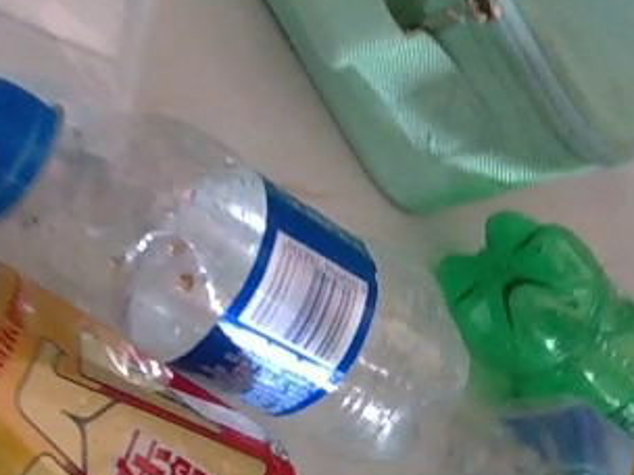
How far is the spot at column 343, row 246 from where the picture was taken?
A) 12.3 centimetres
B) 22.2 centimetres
B) 22.2 centimetres
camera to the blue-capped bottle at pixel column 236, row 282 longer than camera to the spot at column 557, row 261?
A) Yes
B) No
B) No
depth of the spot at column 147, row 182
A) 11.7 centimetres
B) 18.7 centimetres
B) 18.7 centimetres
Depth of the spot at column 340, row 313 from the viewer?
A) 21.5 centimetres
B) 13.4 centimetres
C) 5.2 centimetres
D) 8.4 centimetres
A) 21.5 centimetres
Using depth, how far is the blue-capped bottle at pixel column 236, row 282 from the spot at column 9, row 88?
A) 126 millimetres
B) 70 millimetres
B) 70 millimetres
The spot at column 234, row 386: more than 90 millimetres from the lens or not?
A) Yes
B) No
A) Yes
